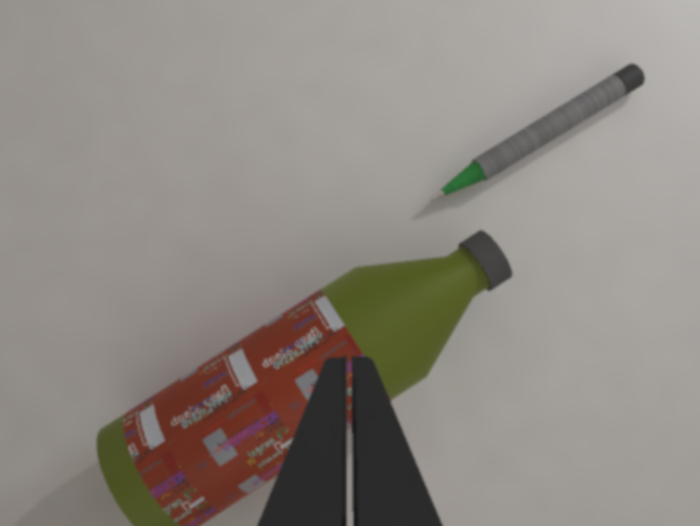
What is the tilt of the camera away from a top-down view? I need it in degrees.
6
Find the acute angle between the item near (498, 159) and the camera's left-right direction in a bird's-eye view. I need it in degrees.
32
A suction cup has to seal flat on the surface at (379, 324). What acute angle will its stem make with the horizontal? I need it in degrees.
85
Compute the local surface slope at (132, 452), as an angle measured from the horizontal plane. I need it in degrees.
26
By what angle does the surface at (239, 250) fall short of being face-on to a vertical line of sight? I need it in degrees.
0
